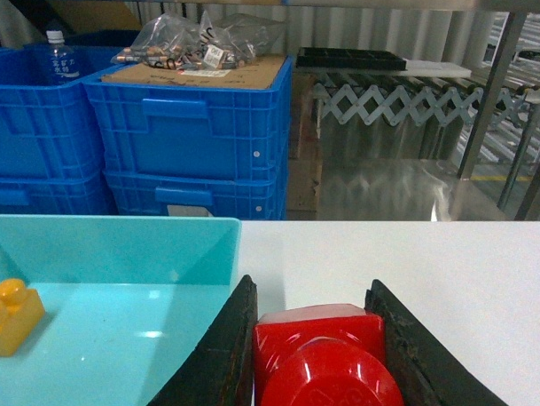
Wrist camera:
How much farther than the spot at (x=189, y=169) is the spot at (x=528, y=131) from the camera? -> Around 34.1 inches.
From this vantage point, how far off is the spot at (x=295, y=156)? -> Around 41.2 inches.
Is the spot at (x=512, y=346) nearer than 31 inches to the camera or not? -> Yes.
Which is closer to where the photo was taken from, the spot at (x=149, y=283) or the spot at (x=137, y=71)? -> The spot at (x=149, y=283).
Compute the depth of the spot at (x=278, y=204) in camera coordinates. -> Around 30.9 inches.
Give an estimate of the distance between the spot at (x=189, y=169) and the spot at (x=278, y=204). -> Around 9.1 inches.
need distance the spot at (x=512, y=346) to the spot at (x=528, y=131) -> Around 57.2 inches.
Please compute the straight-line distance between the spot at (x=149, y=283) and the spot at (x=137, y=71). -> Around 17.0 inches.
